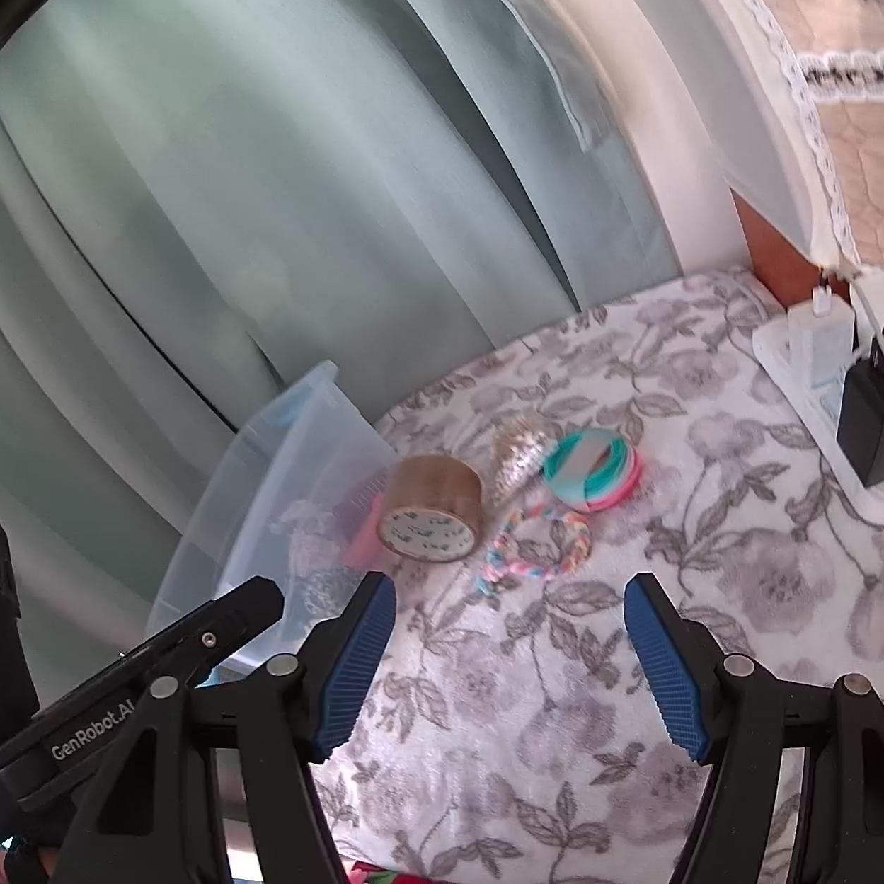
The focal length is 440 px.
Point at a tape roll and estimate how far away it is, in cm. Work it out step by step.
Pixel: (432, 499)
Edges: (384, 498), (480, 517)
Apparent span = sqrt((480 - 384)**2 + (517 - 498)**2) = 98 px
Physical span ~ 7.6 cm
Depth = focal length * physical span / apparent span = 440 * 7.6 / 98 = 34.1 cm
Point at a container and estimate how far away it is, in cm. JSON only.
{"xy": [286, 508], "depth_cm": 30.1}
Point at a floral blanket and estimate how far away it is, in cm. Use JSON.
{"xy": [511, 748], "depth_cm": 23.4}
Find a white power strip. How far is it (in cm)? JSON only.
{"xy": [771, 339], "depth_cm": 27.9}
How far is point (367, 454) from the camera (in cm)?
41.7
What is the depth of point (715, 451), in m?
0.29
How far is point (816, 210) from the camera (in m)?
0.19
